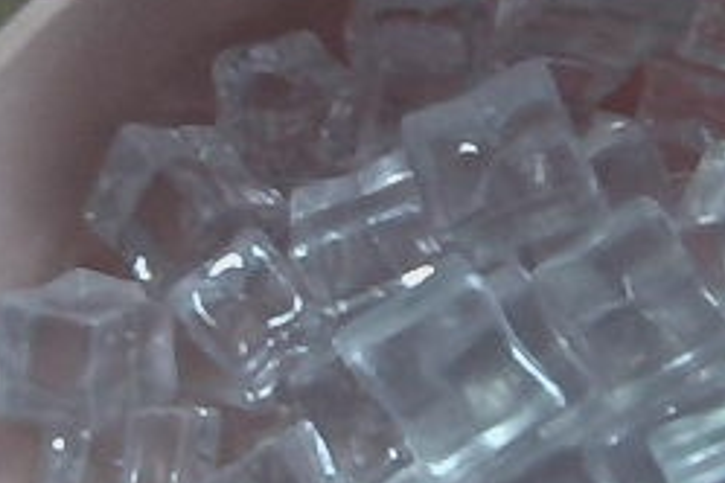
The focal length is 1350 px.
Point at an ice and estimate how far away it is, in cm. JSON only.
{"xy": [80, 347], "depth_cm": 21.4}
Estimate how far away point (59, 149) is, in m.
0.204
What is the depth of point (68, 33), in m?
0.176
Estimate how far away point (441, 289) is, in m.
0.203
